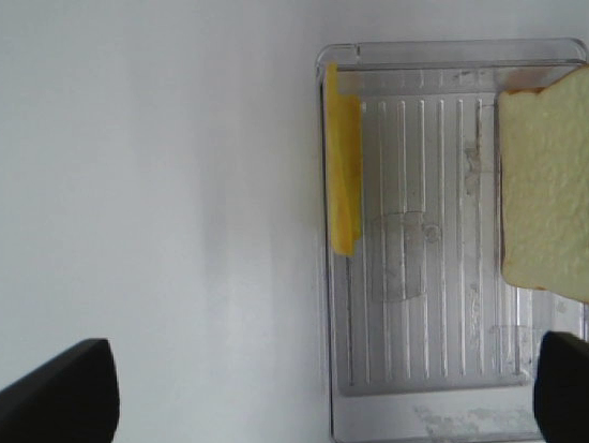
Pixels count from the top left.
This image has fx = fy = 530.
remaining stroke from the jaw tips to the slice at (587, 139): 12.3 cm
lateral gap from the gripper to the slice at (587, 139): right 11.3 cm
